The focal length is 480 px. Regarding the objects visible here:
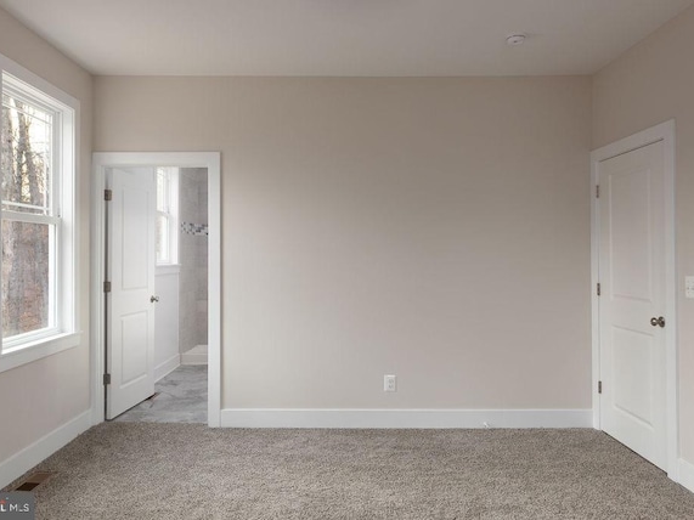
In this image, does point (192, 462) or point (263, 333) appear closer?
point (192, 462)

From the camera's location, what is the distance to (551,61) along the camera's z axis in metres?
3.44

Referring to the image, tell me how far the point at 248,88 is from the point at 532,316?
2.79 m

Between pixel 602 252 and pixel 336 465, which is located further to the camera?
pixel 602 252

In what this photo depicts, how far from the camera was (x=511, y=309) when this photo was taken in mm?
3703

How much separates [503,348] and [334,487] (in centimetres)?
173

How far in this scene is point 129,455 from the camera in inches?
122

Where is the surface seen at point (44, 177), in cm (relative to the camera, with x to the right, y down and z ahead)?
(-203, -55, 320)

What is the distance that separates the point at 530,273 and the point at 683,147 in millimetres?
1299

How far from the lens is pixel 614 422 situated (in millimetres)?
3466

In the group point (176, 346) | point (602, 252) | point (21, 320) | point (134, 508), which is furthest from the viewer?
point (176, 346)

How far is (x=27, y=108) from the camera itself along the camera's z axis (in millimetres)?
3019

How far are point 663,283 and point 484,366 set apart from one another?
52.3 inches

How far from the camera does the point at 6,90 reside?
110 inches

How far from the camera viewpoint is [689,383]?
274 cm

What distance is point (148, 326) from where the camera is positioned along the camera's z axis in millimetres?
4369

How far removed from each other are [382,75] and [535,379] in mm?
2598

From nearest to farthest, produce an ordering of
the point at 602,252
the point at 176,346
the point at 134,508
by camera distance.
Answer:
the point at 134,508, the point at 602,252, the point at 176,346

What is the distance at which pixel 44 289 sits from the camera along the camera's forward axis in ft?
10.5

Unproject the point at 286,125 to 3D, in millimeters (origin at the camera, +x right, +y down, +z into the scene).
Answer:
(-467, -1032, 3686)

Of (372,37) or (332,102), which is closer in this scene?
(372,37)

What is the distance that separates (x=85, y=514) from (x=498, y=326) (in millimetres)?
2900

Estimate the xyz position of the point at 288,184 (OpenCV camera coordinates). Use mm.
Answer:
(-448, -583, 3681)
